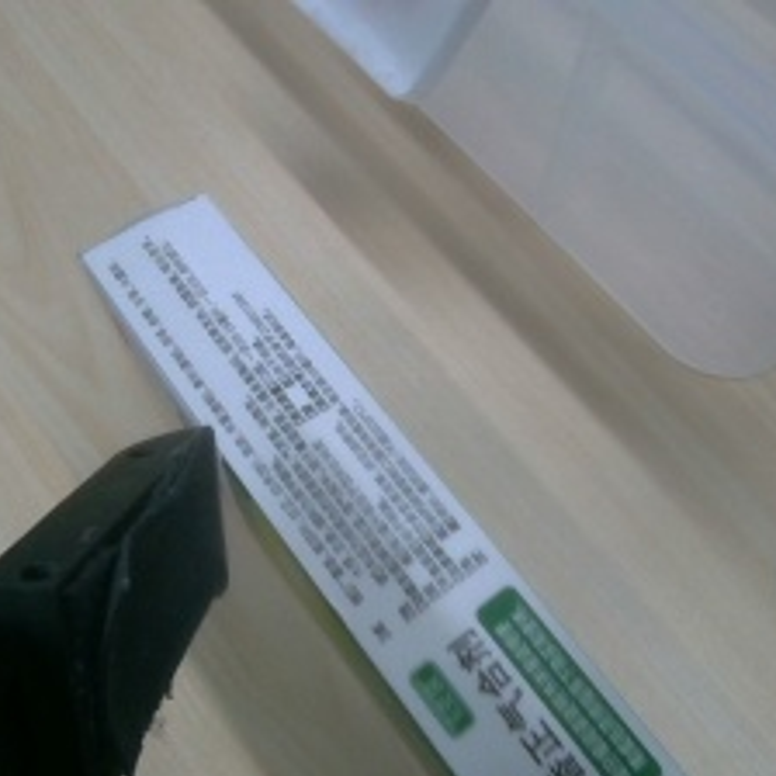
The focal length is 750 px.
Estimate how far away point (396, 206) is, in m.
0.27
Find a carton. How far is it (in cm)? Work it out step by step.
Position in the image: (365, 479)
Edges: (320, 595), (450, 490)
Size in pixels = sqrt((450 - 320)^2 + (595 - 490)^2) = 167 px
Real size: about 2.7 cm
Depth = focal length * real size / size in pixels = 750 * 2.7 / 167 = 12.1 cm
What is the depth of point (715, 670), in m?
0.21
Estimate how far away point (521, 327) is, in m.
0.25
